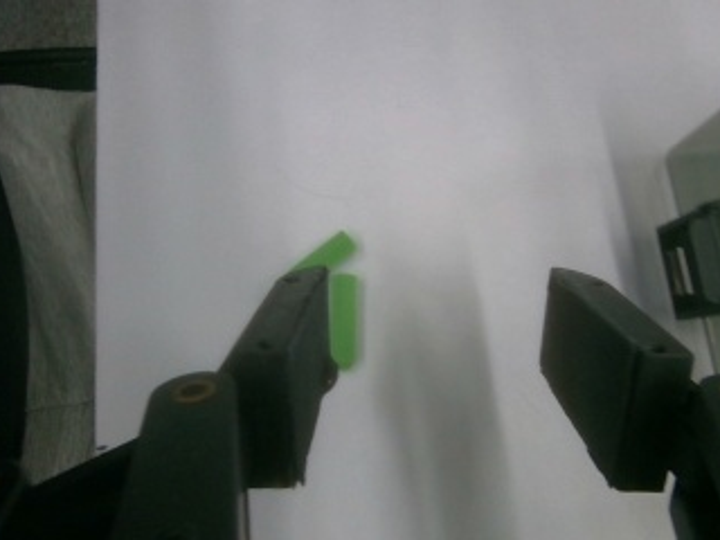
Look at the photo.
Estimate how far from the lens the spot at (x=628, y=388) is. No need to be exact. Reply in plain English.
That's 67 millimetres.
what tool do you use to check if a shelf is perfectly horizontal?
a spirit level
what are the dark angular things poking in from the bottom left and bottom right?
they look like the two fingers of the gripper.
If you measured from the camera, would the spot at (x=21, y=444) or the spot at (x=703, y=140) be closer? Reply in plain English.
The spot at (x=703, y=140) is nearer the lens.
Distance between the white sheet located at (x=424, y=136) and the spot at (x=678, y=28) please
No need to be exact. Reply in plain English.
91 millimetres
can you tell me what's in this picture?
a gripper's two dark fingers are held open over a white surface, with a couple of green pieces by the left finger.
